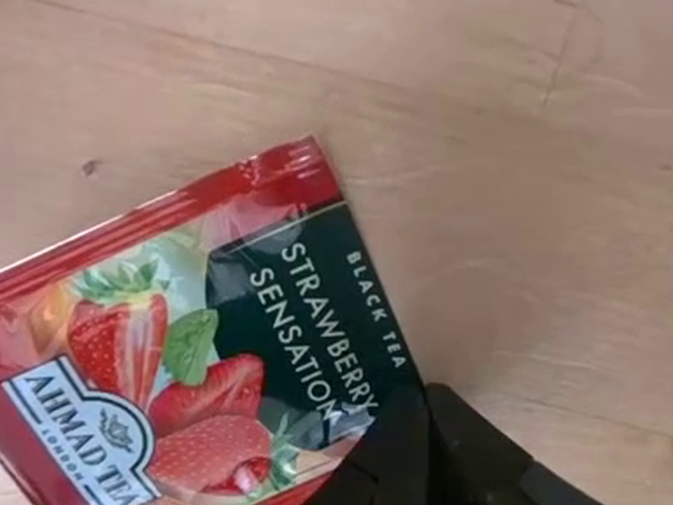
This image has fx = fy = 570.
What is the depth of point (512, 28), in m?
0.08
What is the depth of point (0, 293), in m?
0.10
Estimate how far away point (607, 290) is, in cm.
9.3
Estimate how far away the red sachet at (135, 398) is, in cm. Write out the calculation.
True size ~ 7.6 cm
Edge pixels: (0, 460), (380, 287)
Apparent size = sqrt((380 - 0)**2 + (460 - 287)**2) = 418 px
Depth = focal length * true size / apparent size = 570 * 7.6 / 418 = 10.4 cm
